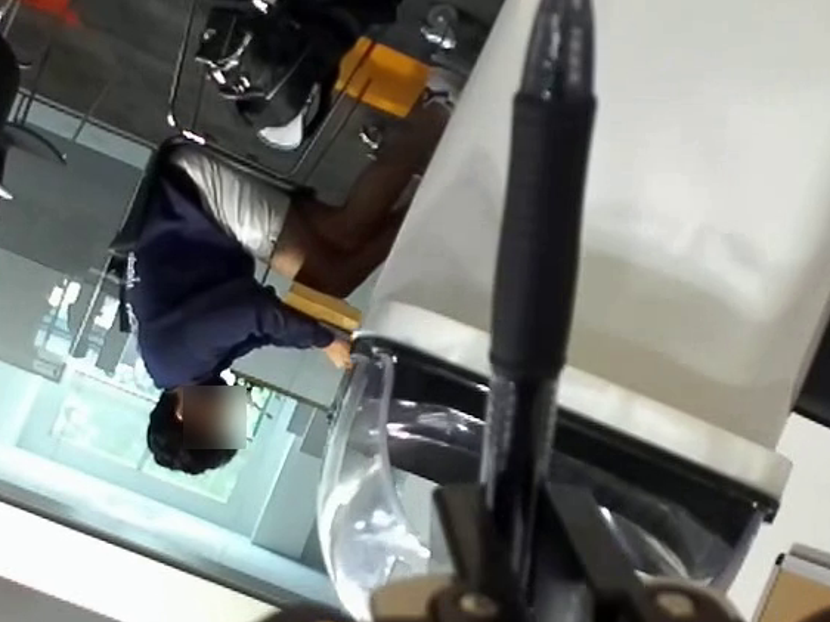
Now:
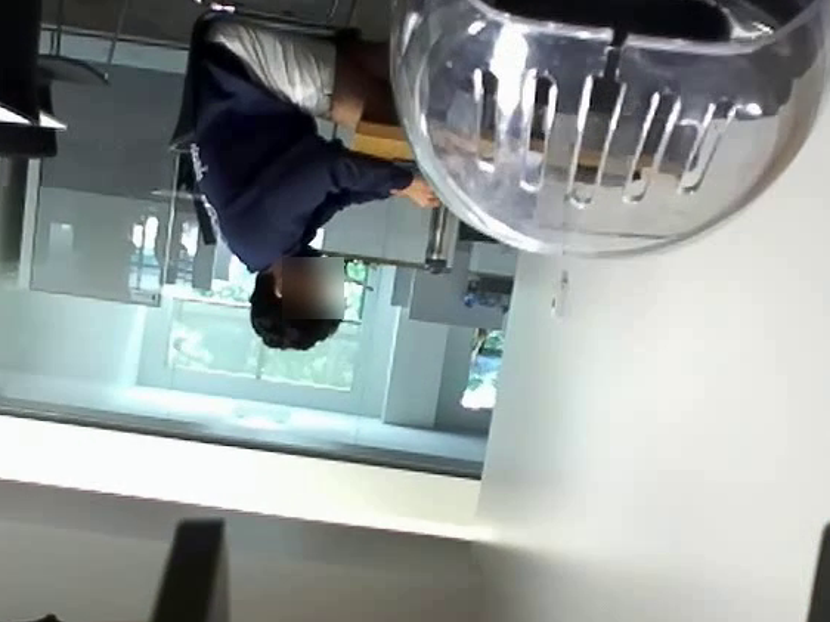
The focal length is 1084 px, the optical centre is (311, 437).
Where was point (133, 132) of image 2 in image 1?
[78, 203]
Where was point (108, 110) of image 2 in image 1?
[58, 184]
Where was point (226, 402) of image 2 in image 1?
[101, 486]
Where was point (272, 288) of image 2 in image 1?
[174, 409]
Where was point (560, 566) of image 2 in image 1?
out of view
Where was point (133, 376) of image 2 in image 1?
[15, 436]
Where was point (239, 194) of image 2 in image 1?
[165, 312]
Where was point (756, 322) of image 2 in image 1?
hidden
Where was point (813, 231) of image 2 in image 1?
hidden
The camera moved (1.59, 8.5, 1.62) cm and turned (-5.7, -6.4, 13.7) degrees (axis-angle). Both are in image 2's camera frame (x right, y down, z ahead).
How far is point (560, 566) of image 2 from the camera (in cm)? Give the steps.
Same point in image 1: out of view, so can't triangulate
Depth by eye ~ 345.2 cm
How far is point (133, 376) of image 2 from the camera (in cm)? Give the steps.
Same point in image 1: (15, 436)
Lens distortion: small
Corrected for the turn = (15, 436) rotated by (5.7, 6.4, -13.7) degrees = (136, 385)
Parallax in y = 385 - 376 = 9 px, too small to triangulate
Depth by eye ~ 555.9 cm
